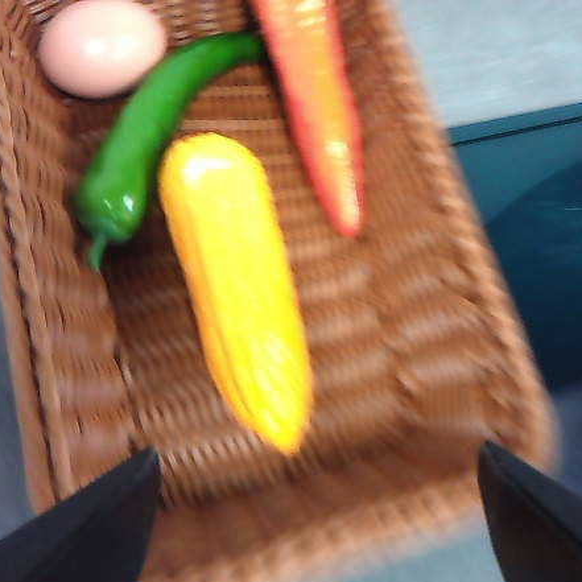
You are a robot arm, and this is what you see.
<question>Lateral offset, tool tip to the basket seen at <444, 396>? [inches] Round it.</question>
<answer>2 in to the right</answer>
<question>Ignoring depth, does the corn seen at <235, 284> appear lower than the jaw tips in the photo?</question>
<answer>No</answer>
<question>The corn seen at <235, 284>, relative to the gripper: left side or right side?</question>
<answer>Left</answer>
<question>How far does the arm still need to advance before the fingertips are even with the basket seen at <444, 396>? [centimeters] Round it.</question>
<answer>About 14 cm</answer>
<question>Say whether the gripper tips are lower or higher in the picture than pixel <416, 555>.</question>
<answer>Higher</answer>
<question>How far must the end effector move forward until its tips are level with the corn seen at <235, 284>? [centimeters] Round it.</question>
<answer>About 13 cm</answer>
